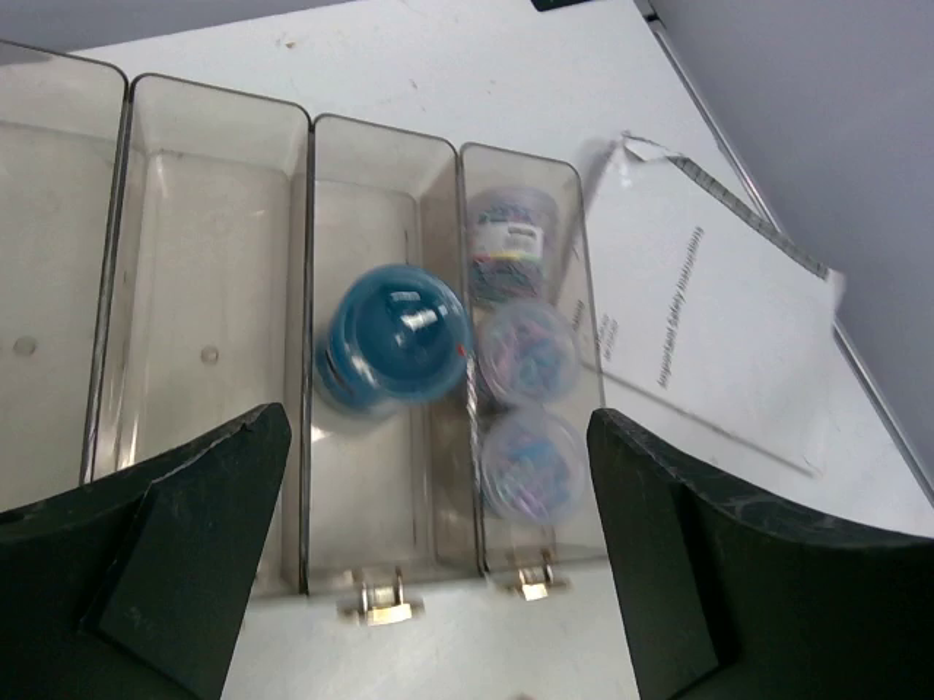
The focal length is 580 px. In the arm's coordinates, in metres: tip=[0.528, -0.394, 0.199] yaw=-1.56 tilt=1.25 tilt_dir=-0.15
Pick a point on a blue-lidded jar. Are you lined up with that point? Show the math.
Blue-lidded jar: pixel (397, 343)
Where the gripper would land if it went straight down: (311, 483)
Gap right in the image ≈ 0.020 m
Gap up in the image ≈ 0.056 m
Image right, in the arm's axes = (cos(yaw), sin(yaw)) = (cos(-1.56), sin(-1.56)) = (0.011, -1.000)
Image up, in the arm's axes = (-sin(yaw), cos(yaw)) = (1.000, 0.011)
Move = gap right × image right + gap up × image up = 0.020 × (0.011, -1.000) + 0.056 × (1.000, 0.011) = (0.056, -0.019) m
Target = tip + move = (0.528, -0.394) + (0.056, -0.019) = (0.584, -0.413) m
Length of the move = √(0.056² + (-0.019)²) = 0.059 m
Lined up (within 0.02 m)? 0.059 ≥ 0.02, so no
